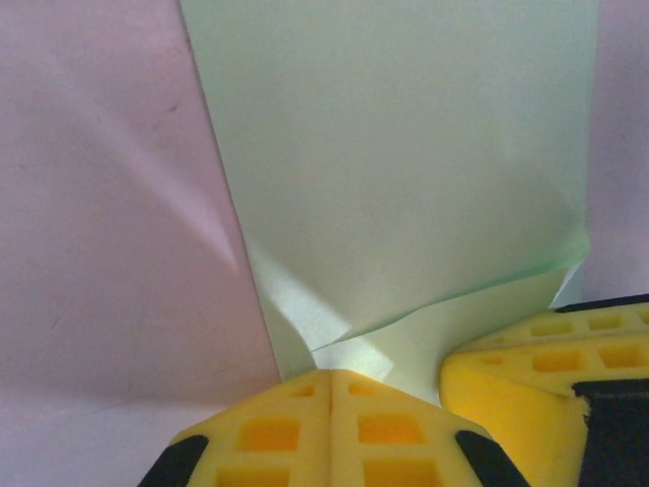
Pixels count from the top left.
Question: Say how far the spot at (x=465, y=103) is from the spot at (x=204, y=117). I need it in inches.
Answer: Approximately 2.3 in

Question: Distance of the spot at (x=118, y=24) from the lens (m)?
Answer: Approximately 0.061 m

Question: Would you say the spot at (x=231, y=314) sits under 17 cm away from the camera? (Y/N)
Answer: Y

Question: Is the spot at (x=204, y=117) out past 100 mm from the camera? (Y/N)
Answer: N

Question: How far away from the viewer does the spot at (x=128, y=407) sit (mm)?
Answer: Approximately 77 mm

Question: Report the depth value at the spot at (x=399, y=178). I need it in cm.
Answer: Approximately 8.8 cm

